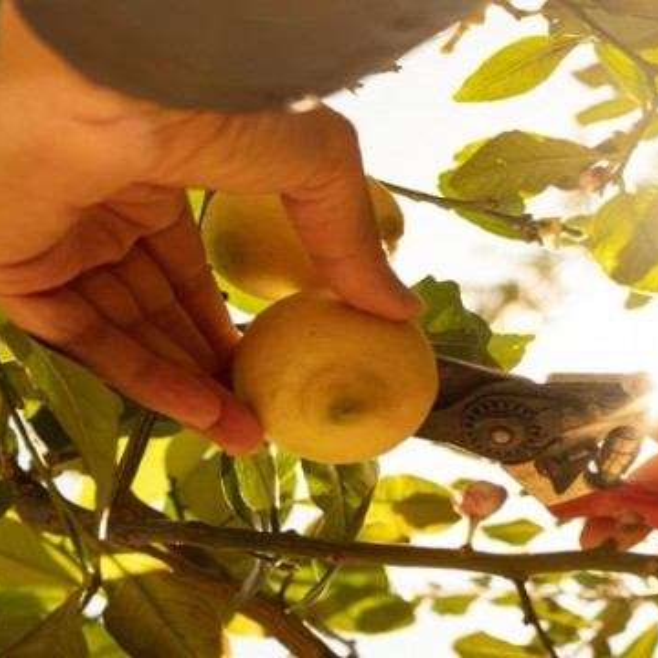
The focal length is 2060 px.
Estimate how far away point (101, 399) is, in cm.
64.9
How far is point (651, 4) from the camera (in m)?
0.747
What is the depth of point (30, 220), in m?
0.582
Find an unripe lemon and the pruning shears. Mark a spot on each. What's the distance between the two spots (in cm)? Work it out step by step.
Unripe lemon: at (335, 377), depth ≈ 66.1 cm
Pruning shears: at (591, 448), depth ≈ 71.7 cm
Offset across the image ≈ 9.0 cm
Depth offset = 71.7 - 66.1 = 5.6 cm
Straight-line distance = √(offset across the image² + depth offset²) = √(9.0² + 5.6²) = 10.6 cm
